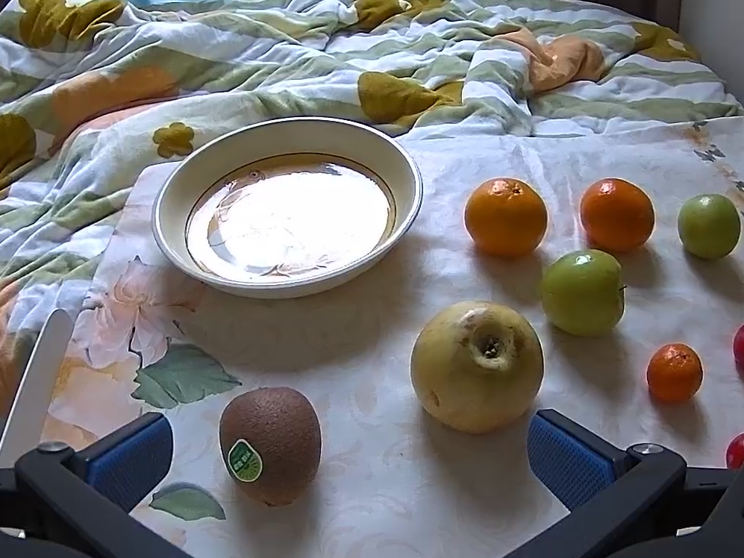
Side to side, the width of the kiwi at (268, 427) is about 2 in.
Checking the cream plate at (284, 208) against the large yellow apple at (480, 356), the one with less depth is the large yellow apple.
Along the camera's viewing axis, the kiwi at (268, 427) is 10 in out.
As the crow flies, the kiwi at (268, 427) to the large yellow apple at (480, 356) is 4 in.
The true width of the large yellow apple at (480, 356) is 3 in.
